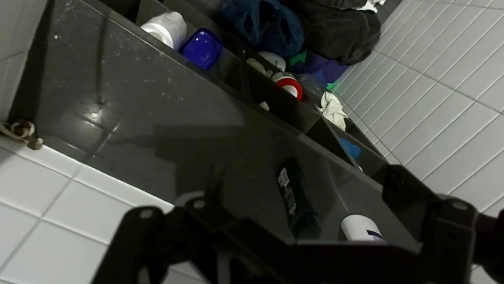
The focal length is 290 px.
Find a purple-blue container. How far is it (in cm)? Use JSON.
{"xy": [202, 48], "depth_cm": 61.7}
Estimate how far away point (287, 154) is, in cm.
44.0
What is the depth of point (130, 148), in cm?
41.8
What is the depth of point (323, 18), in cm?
116.9
